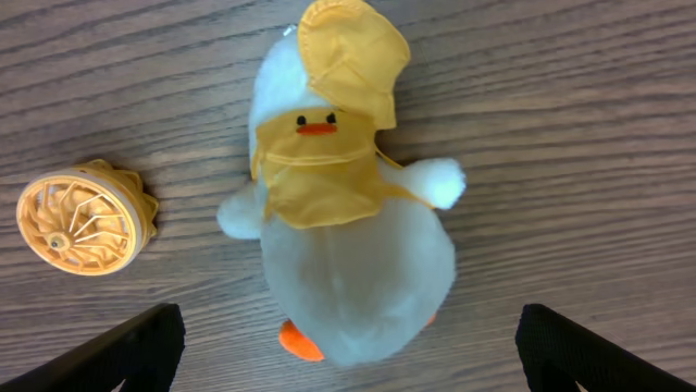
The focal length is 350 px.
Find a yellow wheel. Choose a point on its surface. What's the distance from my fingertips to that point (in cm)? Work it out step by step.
Where the fingertips would meet: at (344, 324), depth ≈ 9.5 cm
Yellow wheel: at (85, 208), depth ≈ 15.2 cm
Forward = object depth - fingertip depth = 15.2 - 9.5 = 5.7 cm
Right of the fingertips ≈ -11.3 cm
Down from the fingertips ≈ -2.9 cm
Straight-line distance = √(forward² + right² + down²) = √(5.7² + (-11.3)² + (-2.9)²) = 13.0 cm
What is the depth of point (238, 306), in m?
0.200
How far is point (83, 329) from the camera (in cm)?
20.2
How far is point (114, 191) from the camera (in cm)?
15.1
